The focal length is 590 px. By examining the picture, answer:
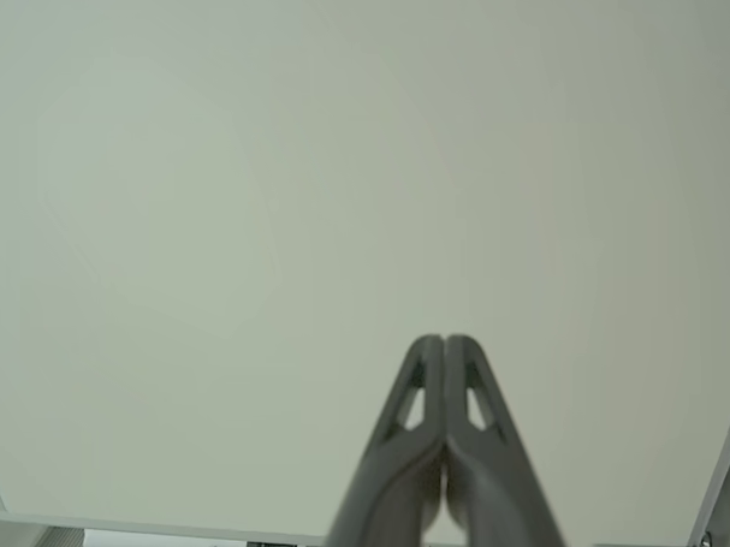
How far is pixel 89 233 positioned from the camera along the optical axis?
79.1cm

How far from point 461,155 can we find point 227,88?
27.0cm

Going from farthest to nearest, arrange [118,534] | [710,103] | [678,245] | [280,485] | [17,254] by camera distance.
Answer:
1. [118,534]
2. [280,485]
3. [17,254]
4. [678,245]
5. [710,103]

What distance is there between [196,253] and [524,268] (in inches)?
16.41

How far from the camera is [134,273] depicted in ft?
2.649

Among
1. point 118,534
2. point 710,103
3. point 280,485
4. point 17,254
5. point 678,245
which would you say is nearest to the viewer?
point 710,103

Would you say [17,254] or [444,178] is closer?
[444,178]

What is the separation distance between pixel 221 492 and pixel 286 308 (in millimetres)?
367

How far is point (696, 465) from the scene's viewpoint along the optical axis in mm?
818

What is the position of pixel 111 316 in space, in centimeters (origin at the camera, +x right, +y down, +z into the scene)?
(-33.8, 6.0, 83.9)

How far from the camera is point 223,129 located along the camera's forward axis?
2.344ft

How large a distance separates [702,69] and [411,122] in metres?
0.324

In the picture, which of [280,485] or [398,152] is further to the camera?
[280,485]

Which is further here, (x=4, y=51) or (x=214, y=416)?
(x=214, y=416)

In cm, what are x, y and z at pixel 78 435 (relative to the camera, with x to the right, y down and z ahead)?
(-43.6, 25.1, 94.4)

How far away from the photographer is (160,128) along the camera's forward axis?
2.371 ft

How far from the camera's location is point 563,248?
2.334 feet

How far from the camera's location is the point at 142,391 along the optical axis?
888mm

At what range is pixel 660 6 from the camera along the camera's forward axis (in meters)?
0.591

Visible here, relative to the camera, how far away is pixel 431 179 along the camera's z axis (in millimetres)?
702

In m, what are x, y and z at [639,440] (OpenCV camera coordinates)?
(0.408, 0.249, 0.814)

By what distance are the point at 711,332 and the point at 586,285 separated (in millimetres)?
191

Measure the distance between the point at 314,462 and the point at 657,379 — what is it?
1.732 ft
